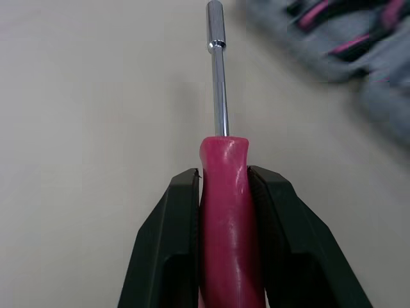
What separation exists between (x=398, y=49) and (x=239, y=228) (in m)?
0.19

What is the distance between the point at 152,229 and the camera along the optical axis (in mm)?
65

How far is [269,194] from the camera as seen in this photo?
0.234ft

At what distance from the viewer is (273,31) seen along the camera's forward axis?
19.5 cm

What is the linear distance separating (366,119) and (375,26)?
3.27 inches

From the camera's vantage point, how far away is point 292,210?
65mm

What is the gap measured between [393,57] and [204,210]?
0.18 metres

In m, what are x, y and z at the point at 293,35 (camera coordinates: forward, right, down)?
(0.192, 0.069, -0.091)

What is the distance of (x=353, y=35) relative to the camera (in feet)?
0.63

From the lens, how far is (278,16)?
200mm

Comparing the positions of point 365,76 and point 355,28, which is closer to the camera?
point 365,76

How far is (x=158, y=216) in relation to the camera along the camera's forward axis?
0.229ft

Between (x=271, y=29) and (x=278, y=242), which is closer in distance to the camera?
(x=278, y=242)

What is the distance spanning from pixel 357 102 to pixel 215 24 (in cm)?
11.5

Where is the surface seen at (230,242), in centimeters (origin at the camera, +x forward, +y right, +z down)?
(7.1, 0.7, 2.5)

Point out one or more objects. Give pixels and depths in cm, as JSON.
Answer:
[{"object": "screwdriver", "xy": [226, 212], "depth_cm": 7.5}]

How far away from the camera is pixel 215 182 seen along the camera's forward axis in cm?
8.2

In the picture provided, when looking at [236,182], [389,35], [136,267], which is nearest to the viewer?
[136,267]
